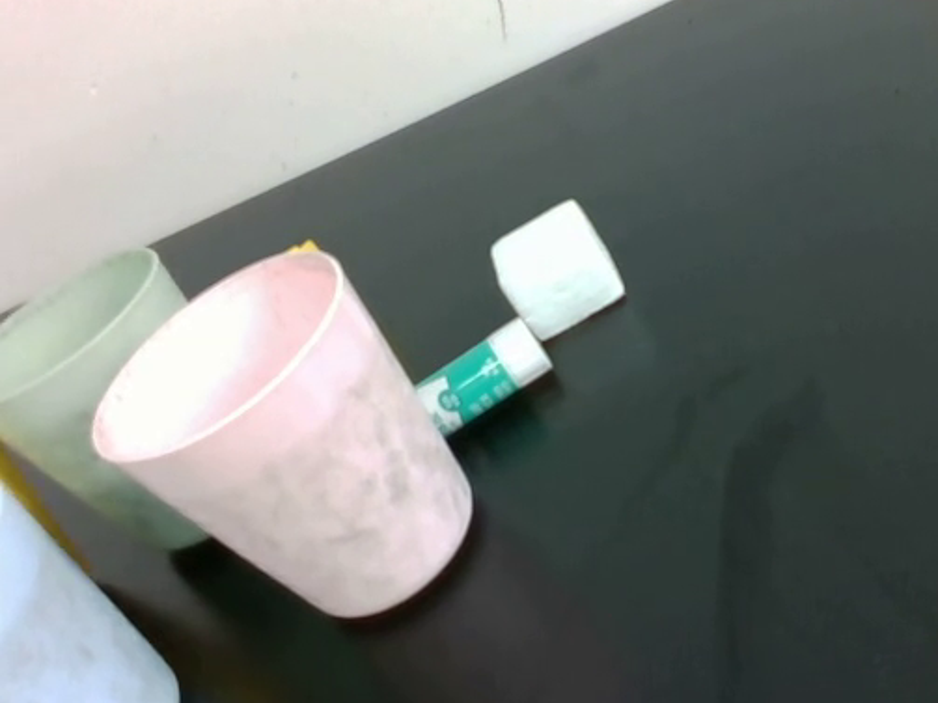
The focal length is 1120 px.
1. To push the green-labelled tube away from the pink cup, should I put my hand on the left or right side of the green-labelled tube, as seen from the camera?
left
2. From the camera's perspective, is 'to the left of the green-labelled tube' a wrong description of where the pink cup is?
no
